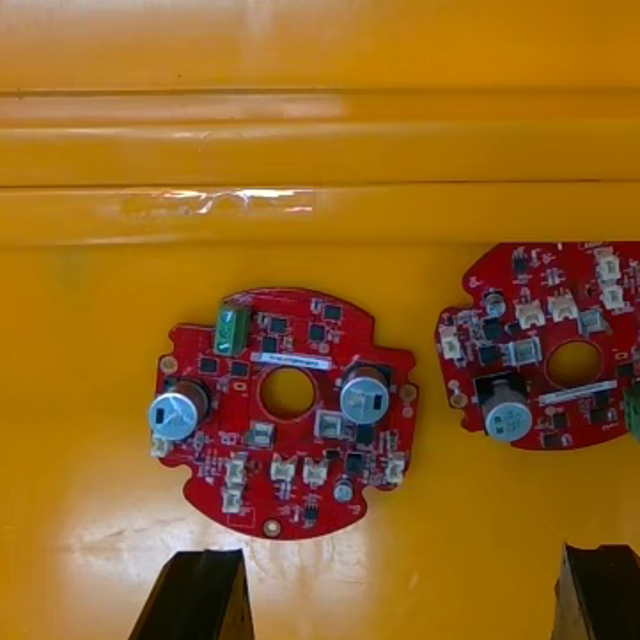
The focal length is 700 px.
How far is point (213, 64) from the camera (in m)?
0.22
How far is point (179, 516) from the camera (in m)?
0.26
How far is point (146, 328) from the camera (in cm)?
24.4
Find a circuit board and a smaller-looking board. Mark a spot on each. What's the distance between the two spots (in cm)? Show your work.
Circuit board: pixel (362, 419), depth: about 22.8 cm
Smaller-looking board: pixel (504, 362), depth: about 24.1 cm
Difference in the image plane: about 5.1 cm
Depth difference = 24.1 - 22.8 = 1.3 cm
Straight-line distance = sqrt(difference in the image plane^2 + depth difference^2) = sqrt(5.1^2 + 1.3^2) = 5.3 cm
